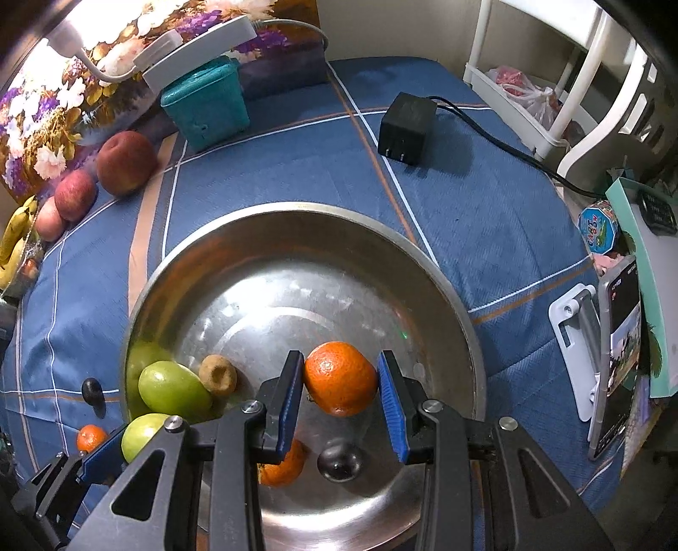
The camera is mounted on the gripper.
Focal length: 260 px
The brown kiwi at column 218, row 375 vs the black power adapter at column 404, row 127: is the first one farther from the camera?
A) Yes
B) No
B) No
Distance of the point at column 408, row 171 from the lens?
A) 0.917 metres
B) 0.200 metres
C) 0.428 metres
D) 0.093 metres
B) 0.200 metres
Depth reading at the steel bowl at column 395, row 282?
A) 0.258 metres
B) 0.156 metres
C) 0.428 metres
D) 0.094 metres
B) 0.156 metres
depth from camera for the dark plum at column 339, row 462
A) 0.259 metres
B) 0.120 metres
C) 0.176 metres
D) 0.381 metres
B) 0.120 metres
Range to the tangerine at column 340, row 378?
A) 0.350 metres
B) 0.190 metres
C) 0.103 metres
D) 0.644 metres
C) 0.103 metres
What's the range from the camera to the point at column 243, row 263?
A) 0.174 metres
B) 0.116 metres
A) 0.174 metres
